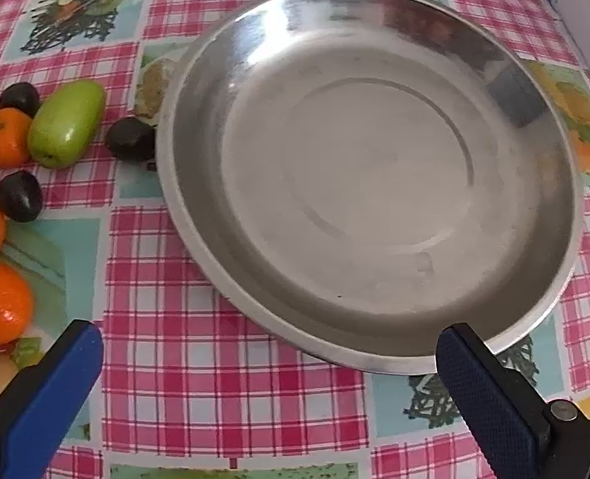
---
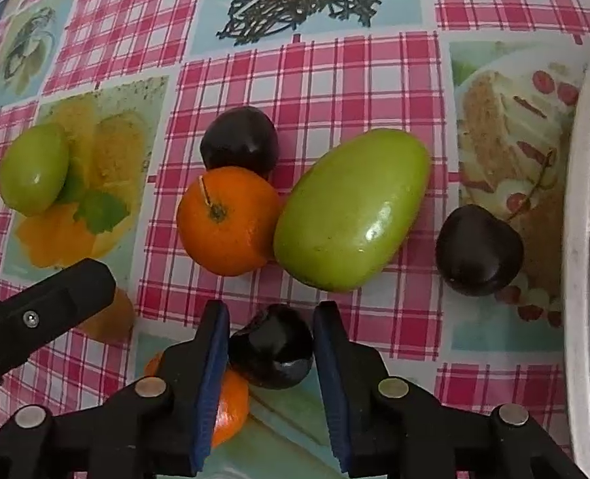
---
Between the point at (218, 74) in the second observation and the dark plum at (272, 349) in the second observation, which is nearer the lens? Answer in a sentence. The dark plum at (272, 349) in the second observation is in front.
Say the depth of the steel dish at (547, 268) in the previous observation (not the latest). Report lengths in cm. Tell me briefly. About 17.4 cm.
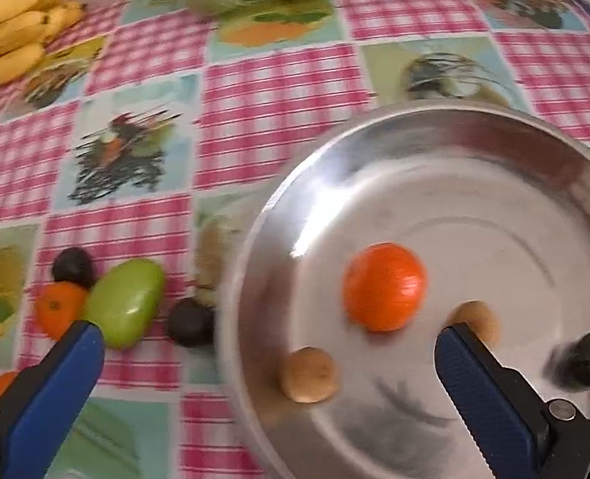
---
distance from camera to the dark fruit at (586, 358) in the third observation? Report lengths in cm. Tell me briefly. 14.9 cm from the camera.
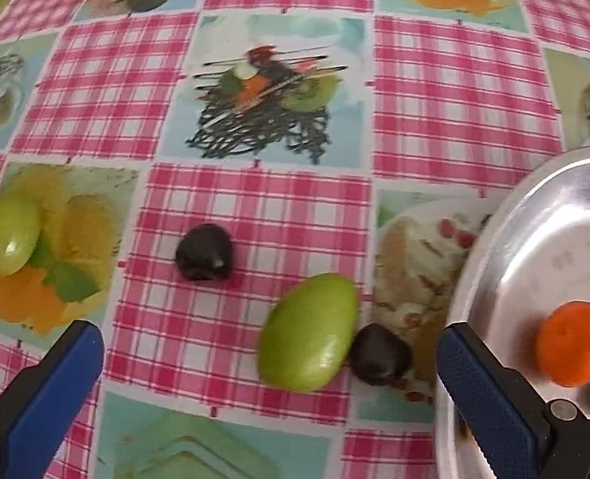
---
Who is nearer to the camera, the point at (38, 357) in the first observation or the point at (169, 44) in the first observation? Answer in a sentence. The nearer one is the point at (38, 357) in the first observation.
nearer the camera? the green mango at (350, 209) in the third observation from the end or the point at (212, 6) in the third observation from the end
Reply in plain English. The green mango at (350, 209) in the third observation from the end, it seems.
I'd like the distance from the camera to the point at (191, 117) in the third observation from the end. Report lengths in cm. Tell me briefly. Depth: 17.0 cm.
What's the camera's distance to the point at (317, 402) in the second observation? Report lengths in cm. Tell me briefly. Roughly 12.9 cm from the viewpoint.
